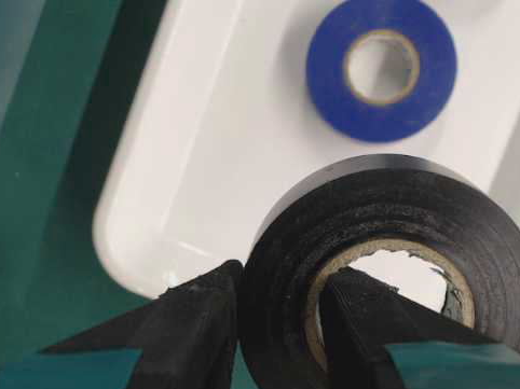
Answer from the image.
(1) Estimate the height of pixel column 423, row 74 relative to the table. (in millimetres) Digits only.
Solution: 20
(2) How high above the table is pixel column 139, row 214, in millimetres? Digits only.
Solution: 18
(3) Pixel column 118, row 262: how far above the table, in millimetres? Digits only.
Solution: 43
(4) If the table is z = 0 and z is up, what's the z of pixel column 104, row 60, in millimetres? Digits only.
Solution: 0
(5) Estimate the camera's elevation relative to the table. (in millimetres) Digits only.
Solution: 371
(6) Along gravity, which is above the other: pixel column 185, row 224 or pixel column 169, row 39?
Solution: pixel column 169, row 39
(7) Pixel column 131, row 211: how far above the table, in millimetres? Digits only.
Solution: 27
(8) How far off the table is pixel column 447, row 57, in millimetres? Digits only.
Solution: 20
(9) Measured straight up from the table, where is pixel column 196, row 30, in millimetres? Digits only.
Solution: 17
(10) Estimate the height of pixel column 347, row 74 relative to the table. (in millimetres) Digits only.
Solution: 21
